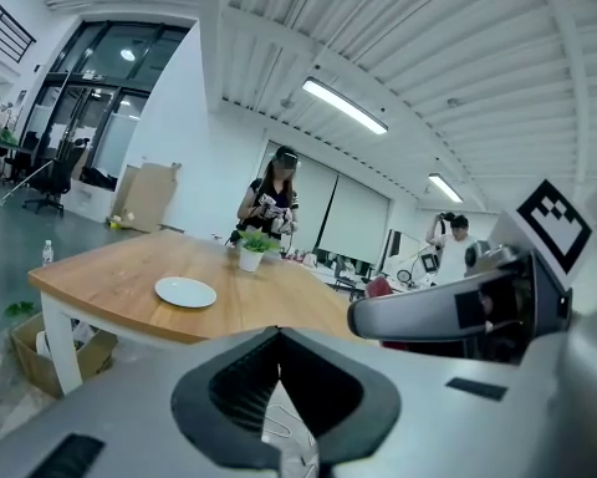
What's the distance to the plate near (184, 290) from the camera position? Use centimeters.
Approximately 43.0 centimeters
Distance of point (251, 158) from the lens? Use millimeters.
Approximately 3201 millimeters
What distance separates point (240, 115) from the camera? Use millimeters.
Approximately 2976 millimeters
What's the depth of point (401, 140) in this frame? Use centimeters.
Approximately 264.9 centimeters
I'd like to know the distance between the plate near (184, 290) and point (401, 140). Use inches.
Approximately 134.6 inches
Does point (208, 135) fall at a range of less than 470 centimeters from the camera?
Yes
